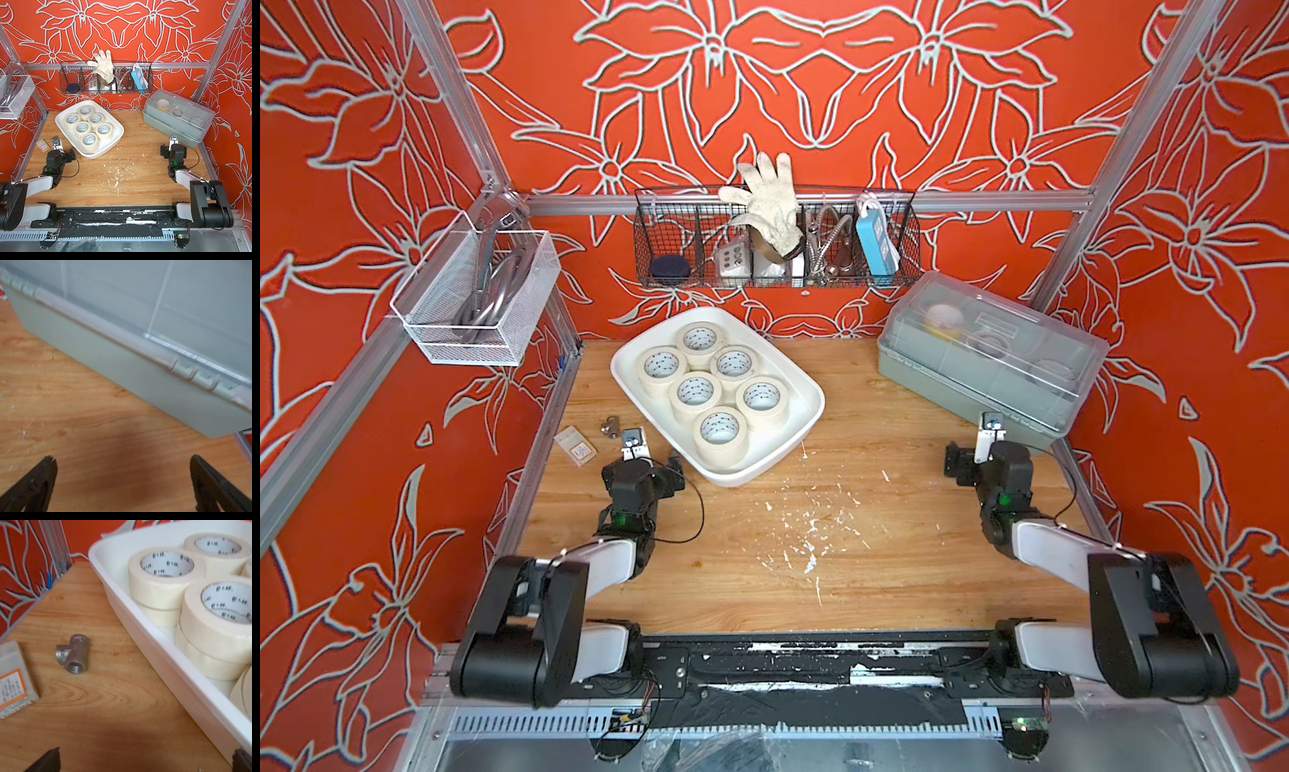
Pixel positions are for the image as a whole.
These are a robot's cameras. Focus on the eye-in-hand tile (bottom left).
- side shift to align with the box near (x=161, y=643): right: 0.6 in
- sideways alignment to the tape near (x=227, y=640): right: 3.3 in
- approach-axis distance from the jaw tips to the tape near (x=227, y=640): 3.9 in
